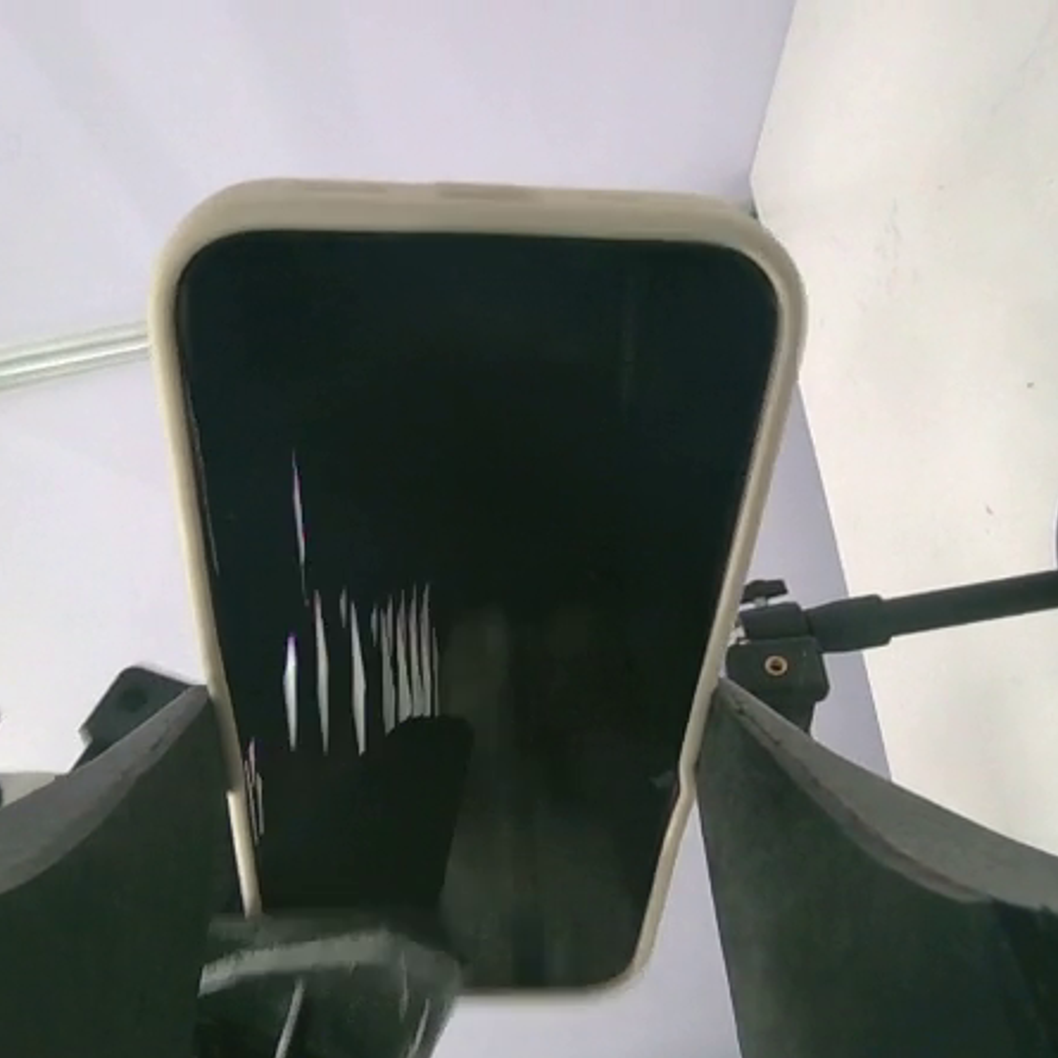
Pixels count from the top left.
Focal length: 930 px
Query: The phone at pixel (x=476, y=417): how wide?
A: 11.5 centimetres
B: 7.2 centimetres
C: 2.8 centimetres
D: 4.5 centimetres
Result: B
